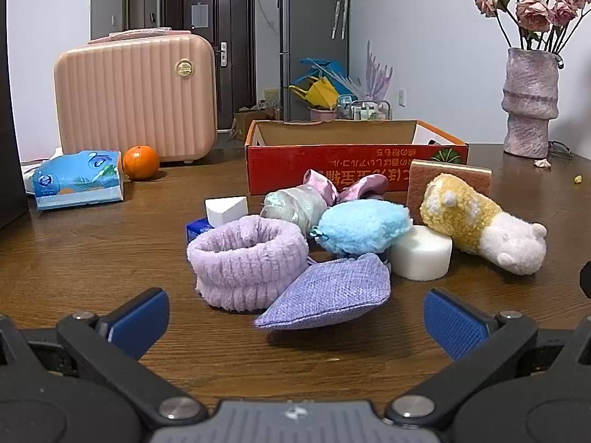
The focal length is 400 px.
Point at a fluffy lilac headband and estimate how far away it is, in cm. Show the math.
Position in the image: (247, 261)
Endpoints: (197, 284), (306, 243)
Span in the image = sqrt((306 - 197)**2 + (284 - 243)**2) = 116 px
Physical span ~ 9.4 cm
Depth = focal length * physical span / span in the image = 400 * 9.4 / 116 = 32.4 cm
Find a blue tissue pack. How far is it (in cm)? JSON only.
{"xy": [81, 179], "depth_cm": 50.7}
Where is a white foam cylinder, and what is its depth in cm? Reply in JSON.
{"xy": [420, 256], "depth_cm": 34.4}
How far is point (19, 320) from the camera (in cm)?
27.3
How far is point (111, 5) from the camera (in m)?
2.864
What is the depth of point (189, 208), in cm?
52.6
